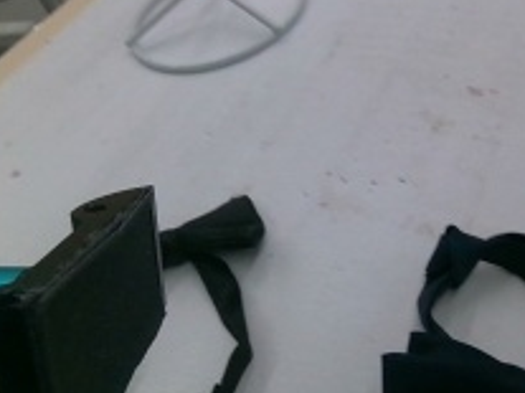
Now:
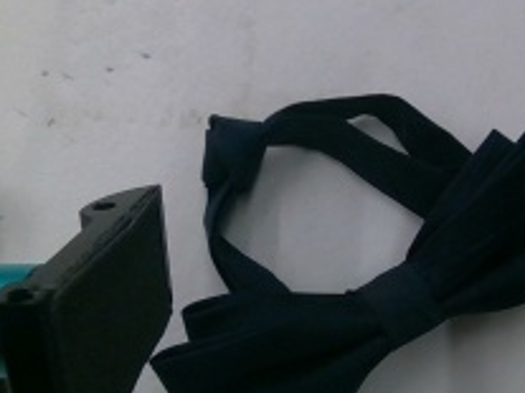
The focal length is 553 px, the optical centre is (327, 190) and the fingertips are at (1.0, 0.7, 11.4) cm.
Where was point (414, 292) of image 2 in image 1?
out of view
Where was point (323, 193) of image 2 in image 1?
[514, 307]
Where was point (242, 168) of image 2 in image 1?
[463, 267]
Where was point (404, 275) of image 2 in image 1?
out of view
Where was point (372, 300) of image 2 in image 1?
out of view
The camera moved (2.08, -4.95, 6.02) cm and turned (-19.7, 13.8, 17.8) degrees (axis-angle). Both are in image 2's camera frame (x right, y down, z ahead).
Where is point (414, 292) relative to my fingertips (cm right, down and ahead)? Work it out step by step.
Match in image 1: out of view, so can't triangulate
Depth by eye ≈ 13.7 cm
Right of the camera = (x - centre x) × depth / focal length = (414 - 327) × 13.7 / 553 = 2.2 cm
Down from the camera = (y - centre y) × depth / focal length = (292 - 190) × 13.7 / 553 = 2.5 cm
Offset = (right, down, depth) - fingertips = (2.2, 2.5, 13.7) - (1.0, 0.7, 11.4) = (1.2, 1.8, 2.3) cm
Between the fingers? no
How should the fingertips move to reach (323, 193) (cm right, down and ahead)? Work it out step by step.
Match in image 1: (514, 307)
Lens distortion: small
Corrected for the turn = (514, 307) rotated by (19.7, -13.8, -17.8) degrees = (371, 76)
Parallax in y = 76 - 193 = -117 px
Pixels from centre = 76 - 190 = -114 px
Depth = (focal length × move down - pixels from centre × move ahead) / parallax = (553 × (-4.95) - (-114) × 6.02) / (-117) = (-2737.35 - (-686.28)) / (-117) = -2051.07 / (-117) = 17.5 cm
Right of the camera = (x - centre x) × depth / focal length = (323 - 327) × 17.5 / 553 = -0.1 cm
Down from the camera = (y - centre y) × depth / focal length = (193 - 190) × 17.5 / 553 = 0.1 cm
Offset = (right, down, depth) - fingertips = (-0.1, 0.1, 17.5) - (1.0, 0.7, 11.4) = (-1.1, -0.6, 6.1) cm
Between the fingers? no
